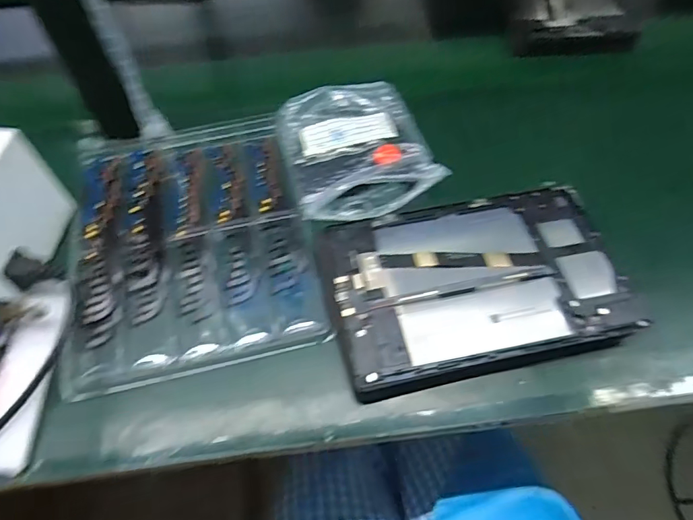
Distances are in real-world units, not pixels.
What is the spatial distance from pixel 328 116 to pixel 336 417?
323 millimetres

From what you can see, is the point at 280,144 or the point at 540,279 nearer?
the point at 540,279

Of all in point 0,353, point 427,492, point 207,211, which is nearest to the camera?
point 0,353

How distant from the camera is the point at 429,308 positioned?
0.375m

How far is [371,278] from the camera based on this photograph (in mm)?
389

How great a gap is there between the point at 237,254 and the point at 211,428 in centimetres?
15.7

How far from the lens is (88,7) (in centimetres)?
39.3

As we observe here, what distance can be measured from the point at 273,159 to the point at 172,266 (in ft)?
0.523

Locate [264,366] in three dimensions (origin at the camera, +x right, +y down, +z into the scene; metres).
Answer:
(-0.067, 0.087, 0.369)

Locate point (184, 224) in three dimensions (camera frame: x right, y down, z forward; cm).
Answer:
(-15.9, -3.5, 44.3)

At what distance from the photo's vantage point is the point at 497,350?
35.5 centimetres

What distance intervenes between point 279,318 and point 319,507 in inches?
9.46

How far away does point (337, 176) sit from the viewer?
0.477 m

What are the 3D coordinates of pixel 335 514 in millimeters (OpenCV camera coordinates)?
(-12, 271, 486)

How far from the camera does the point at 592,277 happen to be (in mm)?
393

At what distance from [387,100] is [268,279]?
0.849ft

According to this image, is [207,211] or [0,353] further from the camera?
[207,211]

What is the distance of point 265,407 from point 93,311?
173 millimetres

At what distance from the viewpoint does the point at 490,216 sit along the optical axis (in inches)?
16.83

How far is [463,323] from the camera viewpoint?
14.61 inches

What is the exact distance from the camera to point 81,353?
36.9 cm

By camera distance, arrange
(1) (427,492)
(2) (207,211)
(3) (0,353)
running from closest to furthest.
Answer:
(3) (0,353) < (2) (207,211) < (1) (427,492)

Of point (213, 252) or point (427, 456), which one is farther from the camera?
point (427, 456)
